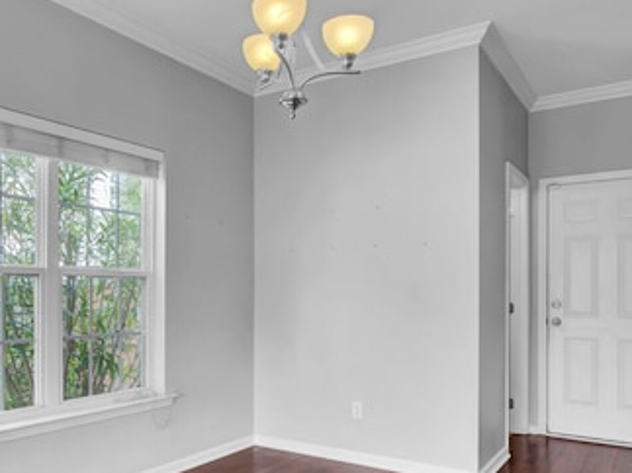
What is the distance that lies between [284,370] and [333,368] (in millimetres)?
403

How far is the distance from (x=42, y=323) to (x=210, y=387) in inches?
58.3

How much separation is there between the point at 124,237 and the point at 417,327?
195 cm

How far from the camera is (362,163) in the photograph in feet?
14.6

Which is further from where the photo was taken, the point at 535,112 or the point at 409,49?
the point at 535,112

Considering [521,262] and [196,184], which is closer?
[196,184]

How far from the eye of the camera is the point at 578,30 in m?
4.24

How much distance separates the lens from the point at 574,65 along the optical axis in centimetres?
484

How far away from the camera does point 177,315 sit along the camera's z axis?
395cm

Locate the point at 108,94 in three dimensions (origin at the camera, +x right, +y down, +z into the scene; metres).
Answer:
(-1.18, -0.81, 3.52)

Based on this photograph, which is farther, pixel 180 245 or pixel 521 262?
pixel 521 262

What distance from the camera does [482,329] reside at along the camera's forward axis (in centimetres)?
409

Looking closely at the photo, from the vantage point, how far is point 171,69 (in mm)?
4046

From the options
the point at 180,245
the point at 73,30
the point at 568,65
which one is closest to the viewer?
the point at 73,30

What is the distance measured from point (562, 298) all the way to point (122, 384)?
12.0 feet

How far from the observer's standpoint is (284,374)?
460 cm

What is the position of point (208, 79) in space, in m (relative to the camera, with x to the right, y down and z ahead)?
(-0.76, -1.08, 4.40)

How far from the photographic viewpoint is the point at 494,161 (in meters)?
4.48

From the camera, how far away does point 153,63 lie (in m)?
3.90

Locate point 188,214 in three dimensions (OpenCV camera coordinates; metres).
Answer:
(-0.85, -0.15, 4.13)

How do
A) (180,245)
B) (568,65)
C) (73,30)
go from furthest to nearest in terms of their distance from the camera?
(568,65), (180,245), (73,30)

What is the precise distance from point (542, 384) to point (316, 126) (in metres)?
2.86

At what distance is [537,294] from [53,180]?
4.03m
